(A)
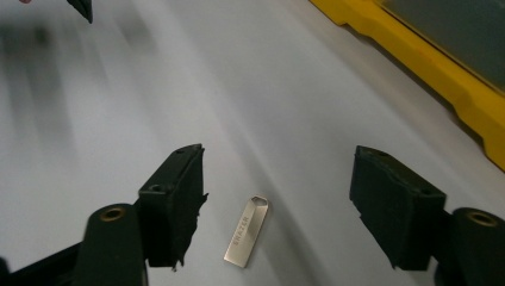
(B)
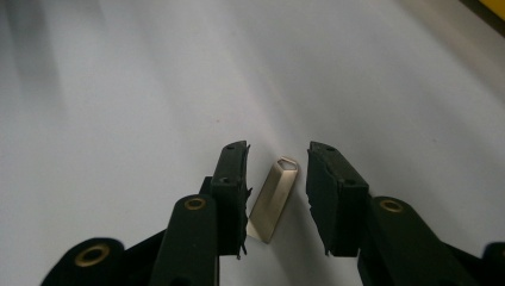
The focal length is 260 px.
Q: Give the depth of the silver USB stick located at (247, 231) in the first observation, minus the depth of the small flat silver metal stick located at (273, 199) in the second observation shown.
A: 27 millimetres
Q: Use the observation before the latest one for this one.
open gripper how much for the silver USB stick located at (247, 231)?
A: 12 millimetres
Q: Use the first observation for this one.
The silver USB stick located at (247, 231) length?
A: 38 millimetres
